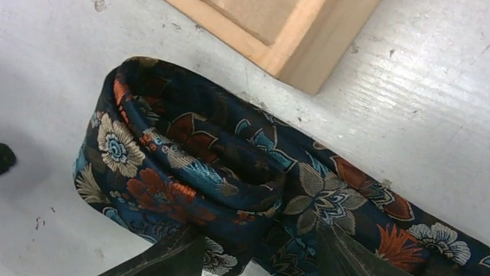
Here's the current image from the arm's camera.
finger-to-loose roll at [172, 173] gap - 43 mm
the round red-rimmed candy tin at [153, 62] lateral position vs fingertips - not in the image
